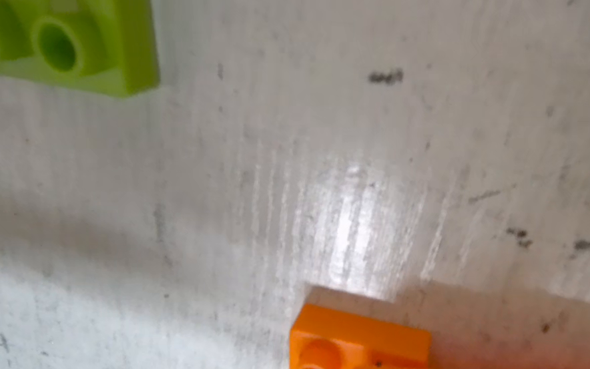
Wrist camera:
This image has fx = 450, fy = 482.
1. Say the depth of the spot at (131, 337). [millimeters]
134 mm
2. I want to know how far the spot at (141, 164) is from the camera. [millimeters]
112 mm
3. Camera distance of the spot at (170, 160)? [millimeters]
109 mm
